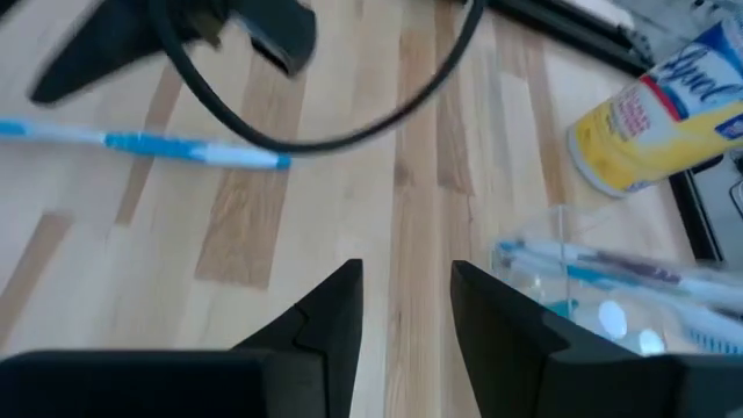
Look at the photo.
The remaining forward travel before the fingers are even with the blue-bristled toothbrush at (137, 143) is 15 centimeters.
The gripper is lined up with the blue-bristled toothbrush at (137, 143) once it moves 17 centimeters to the left and 1 centimeter up.
